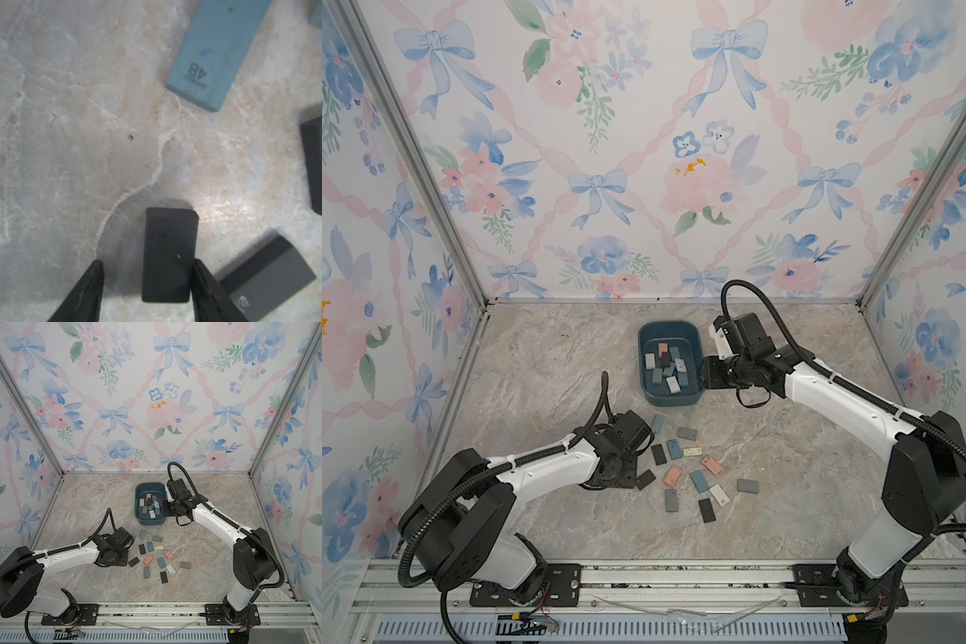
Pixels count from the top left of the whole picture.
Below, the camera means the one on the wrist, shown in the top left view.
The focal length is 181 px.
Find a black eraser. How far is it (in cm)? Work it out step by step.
Location: (168, 256)
Edges: (166, 302), (172, 208)
Size in the image = √((172 - 166)² + (302 - 208)²) = 94 px
True size ≈ 4.5 cm
Distance from the camera = focal length · true size / size in the image = 181 · 4.5 / 94 = 8.7 cm
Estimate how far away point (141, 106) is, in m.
0.081
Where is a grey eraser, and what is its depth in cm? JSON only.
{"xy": [267, 278], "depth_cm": 9.0}
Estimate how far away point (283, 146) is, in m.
0.086
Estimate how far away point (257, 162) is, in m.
0.087
